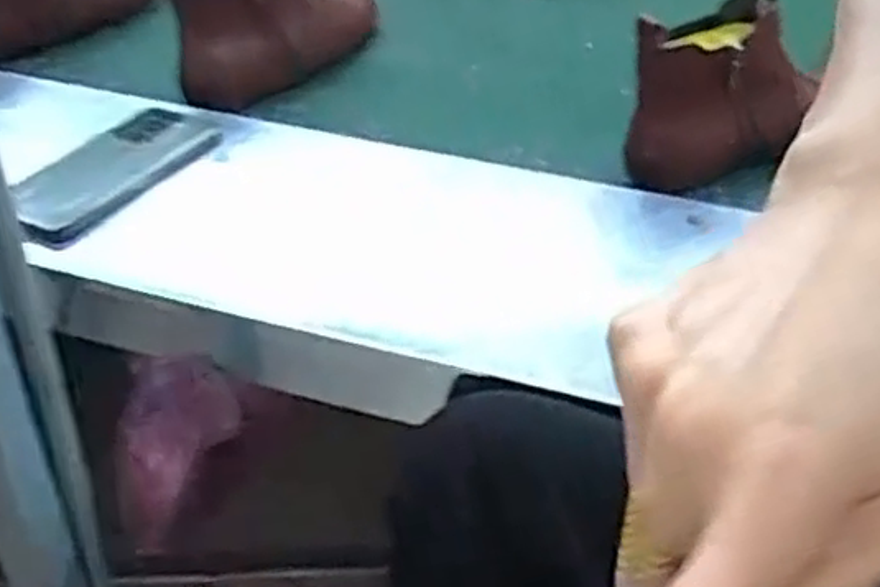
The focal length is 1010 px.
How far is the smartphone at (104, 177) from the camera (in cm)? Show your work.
Edge pixels: (20, 227), (200, 116)
Actual size across the line of sight ≈ 16.1 cm
Apparent size = √((200 − 20)² + (227 − 116)²) = 211 px
Distance = focal length × actual size ÷ apparent size = 1010 × 16.1 ÷ 211 = 77.1 cm
